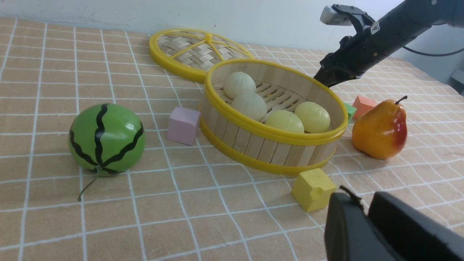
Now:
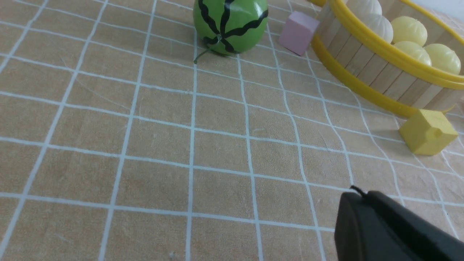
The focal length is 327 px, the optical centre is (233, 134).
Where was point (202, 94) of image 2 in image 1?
[92, 231]
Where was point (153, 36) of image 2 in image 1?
[33, 180]
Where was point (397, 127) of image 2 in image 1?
[289, 189]
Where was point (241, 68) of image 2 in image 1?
[132, 182]
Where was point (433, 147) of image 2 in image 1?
[321, 203]
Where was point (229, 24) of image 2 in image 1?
[104, 155]
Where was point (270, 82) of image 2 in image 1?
[164, 188]
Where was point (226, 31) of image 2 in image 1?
[103, 161]
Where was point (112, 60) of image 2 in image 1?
out of view
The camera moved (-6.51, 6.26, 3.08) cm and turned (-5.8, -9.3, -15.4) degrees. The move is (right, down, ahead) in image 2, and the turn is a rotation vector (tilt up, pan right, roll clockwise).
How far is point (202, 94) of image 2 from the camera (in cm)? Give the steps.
Match in image 1: (92, 231)
Lens distortion: small
Without the rotation = (92, 231) rotated by (5.8, 9.3, 15.4) degrees = (138, 161)
Shift in y = 161 - 94 = 67 px
Pixels from centre = 161 - 134 = 27 px
Depth = (focal length * move down - pixels from centre * move ahead) / shift = (327 * 6.26 - 27 * 3.08) / 67 = (2047.02 - 83.16) / 67 = 1963.86 / 67 = 29.3 cm
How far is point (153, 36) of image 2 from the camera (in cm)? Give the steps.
Match in image 1: (33, 180)
Lens distortion: small
Without the rotation = (33, 180) rotated by (5.8, 9.3, 15.4) degrees = (99, 101)
Shift in y = 101 - 36 = 65 px
Pixels from centre = 101 - 134 = -33 px
Depth = (focal length * move down - pixels from centre * move ahead) / shift = (327 * 6.26 - (-33) * 3.08) / 65 = (2047.02 - (-101.64)) / 65 = 2148.66 / 65 = 33.1 cm
